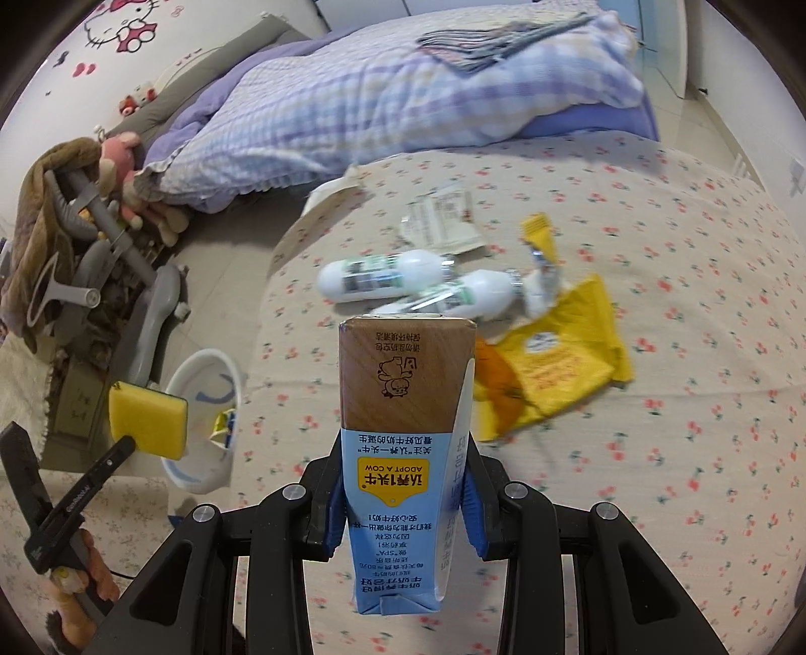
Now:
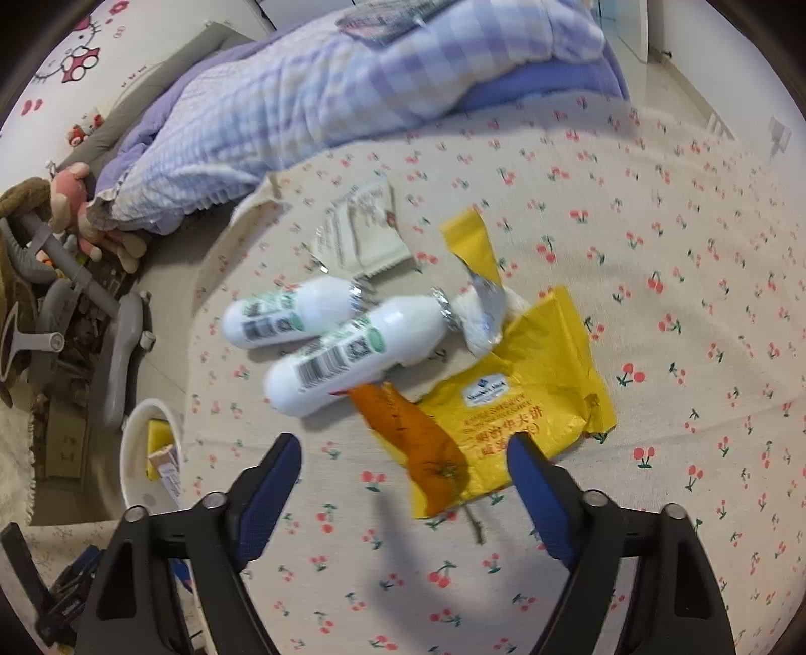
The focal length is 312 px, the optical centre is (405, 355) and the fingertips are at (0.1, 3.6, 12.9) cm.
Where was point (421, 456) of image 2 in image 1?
[497, 379]
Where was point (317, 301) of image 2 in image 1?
[416, 265]
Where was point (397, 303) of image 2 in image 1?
[482, 273]
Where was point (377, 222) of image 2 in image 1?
[457, 217]
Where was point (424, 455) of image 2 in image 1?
[500, 379]
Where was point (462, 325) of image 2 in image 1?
[524, 297]
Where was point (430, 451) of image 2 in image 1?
[504, 376]
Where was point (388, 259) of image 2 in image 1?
[468, 245]
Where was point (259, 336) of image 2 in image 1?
[356, 290]
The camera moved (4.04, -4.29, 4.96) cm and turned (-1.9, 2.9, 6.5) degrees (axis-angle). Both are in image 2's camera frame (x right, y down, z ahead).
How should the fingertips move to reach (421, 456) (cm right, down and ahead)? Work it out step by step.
In image 1: (497, 379)
Lens distortion: small
Without the rotation = (497, 379) rotated by (1.9, -2.9, -6.5) degrees = (481, 359)
Parallax in y = 359 - 456 = -97 px
Pixels from centre = 359 - 355 = 4 px
Depth = (focal length * move down - pixels from centre * move ahead) / parallax = (312 * (-4.29) - 4 * 4.96) / (-97) = (-1338.48 - 19.84) / (-97) = -1358.32 / (-97) = 14.0 cm
Right of the camera ~ 0.7 cm
Down from the camera ~ 4.7 cm
From the fingertips = (right, down, depth) - fingertips = (0.7, 4.7, 14.0) - (0.1, 3.6, 12.9) = (0.6, 1.1, 1.1) cm
Would closing now pinch that exact spot? maybe
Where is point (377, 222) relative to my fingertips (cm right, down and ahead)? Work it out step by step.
In image 1: (457, 217)
Lens distortion: too large to triangulate
Depth ~ 21.7 cm
Right of the camera ~ -2.1 cm
Down from the camera ~ -9.9 cm
From the fingertips = (right, down, depth) - fingertips = (-2.1, -9.9, 21.7) - (0.1, 3.6, 12.9) = (-2.2, -13.5, 8.8) cm
Would closing now pinch that exact spot? no
